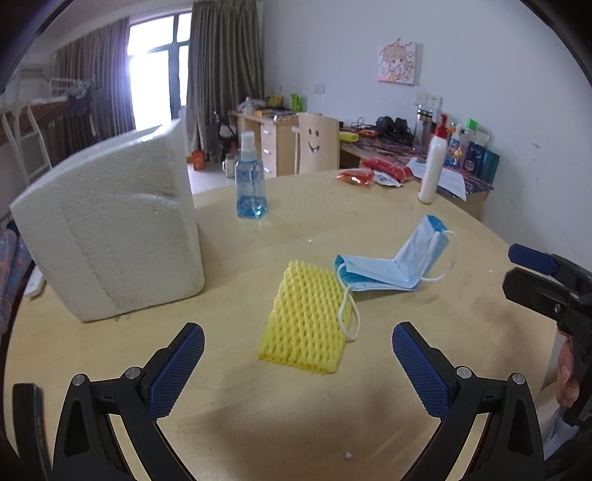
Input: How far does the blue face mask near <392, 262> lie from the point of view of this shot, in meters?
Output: 0.251 m
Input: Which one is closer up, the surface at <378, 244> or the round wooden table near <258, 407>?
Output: the round wooden table near <258, 407>
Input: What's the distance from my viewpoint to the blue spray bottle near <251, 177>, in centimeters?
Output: 29.9 cm
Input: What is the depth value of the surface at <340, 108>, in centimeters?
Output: 150.2 cm
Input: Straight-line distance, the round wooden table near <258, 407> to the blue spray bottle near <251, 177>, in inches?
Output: 10.8 in
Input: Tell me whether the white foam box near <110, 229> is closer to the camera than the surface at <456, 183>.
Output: yes
